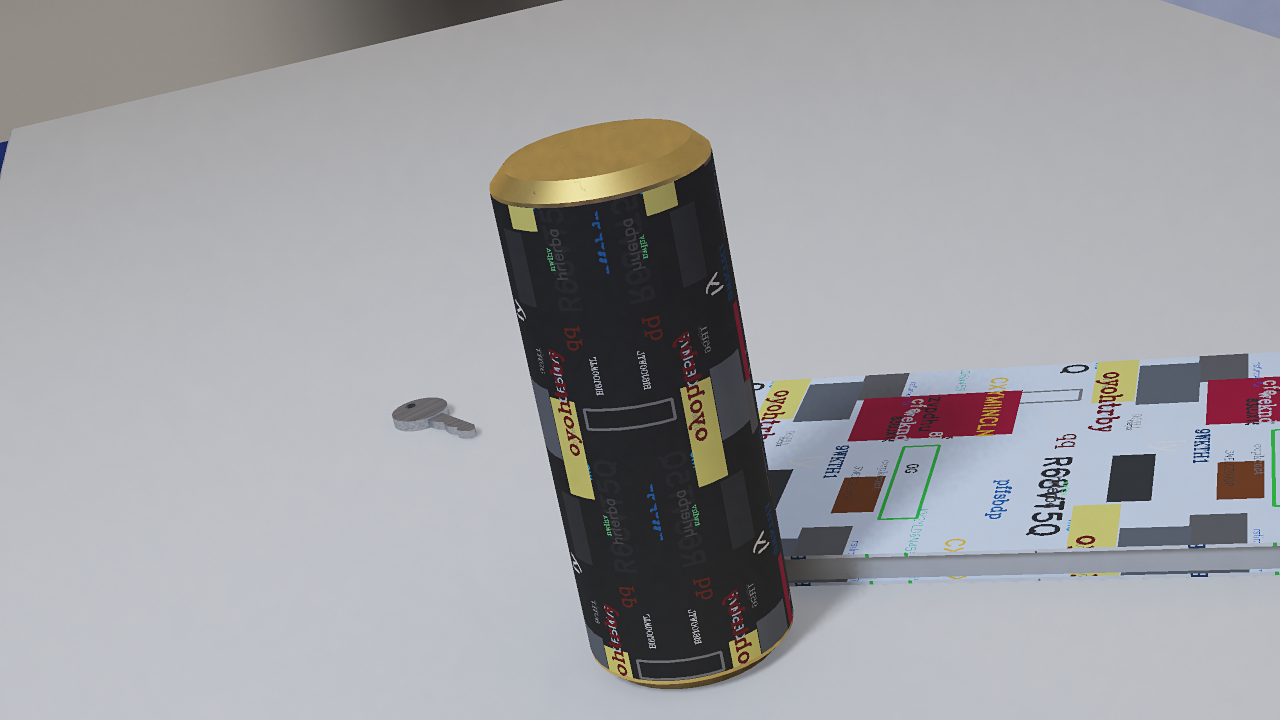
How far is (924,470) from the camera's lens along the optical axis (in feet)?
1.83

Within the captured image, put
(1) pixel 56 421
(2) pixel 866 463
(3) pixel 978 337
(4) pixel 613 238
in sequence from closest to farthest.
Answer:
1. (4) pixel 613 238
2. (2) pixel 866 463
3. (3) pixel 978 337
4. (1) pixel 56 421

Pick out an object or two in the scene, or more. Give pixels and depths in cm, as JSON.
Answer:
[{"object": "can", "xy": [646, 398], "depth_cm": 45.9}]

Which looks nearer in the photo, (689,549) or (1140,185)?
(689,549)

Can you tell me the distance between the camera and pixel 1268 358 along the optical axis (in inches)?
23.06

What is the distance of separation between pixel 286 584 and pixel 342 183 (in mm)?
439

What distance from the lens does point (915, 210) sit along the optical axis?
0.80 m

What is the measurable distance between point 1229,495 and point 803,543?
0.11 m

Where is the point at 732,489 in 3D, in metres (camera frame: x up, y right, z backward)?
(-0.031, 0.022, -0.475)

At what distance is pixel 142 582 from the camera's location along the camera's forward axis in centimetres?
60.7

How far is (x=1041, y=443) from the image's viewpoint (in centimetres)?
56.1

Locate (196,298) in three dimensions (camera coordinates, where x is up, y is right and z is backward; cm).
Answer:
(2.7, -19.3, -86.4)

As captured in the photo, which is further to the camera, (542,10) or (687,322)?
(542,10)

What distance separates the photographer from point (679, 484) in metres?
0.47

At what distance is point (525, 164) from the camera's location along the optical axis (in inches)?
18.21

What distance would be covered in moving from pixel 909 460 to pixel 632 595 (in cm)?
12.0

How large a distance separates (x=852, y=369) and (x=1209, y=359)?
0.12m

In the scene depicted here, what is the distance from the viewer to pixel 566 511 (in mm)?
486
